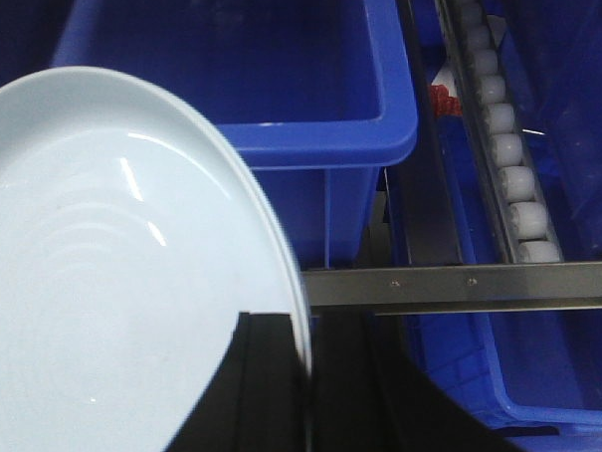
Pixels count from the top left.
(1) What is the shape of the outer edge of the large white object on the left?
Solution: The visible outer edge of the large white object is smoothly curved.
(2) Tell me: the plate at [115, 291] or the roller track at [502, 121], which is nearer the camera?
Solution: The plate, by the look of it.
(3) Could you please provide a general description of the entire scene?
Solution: A large, glossy white dish fills much of the left side of the view, with a dark shape below it at the bottom edge. Behind it are blue plastic bins and a metal frame. A row of pale rollers runs along a metal rail on the right.
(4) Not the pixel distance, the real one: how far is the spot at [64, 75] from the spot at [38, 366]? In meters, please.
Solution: They're about 0.091 meters apart.
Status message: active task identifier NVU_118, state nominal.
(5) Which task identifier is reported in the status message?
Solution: The reported task identifier is NVU_118.
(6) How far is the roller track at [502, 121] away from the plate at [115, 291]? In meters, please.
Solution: It's about 0.411 meters.
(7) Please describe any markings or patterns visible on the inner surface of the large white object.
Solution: The surface is plain and smooth, with a few bright streaks of reflected light.
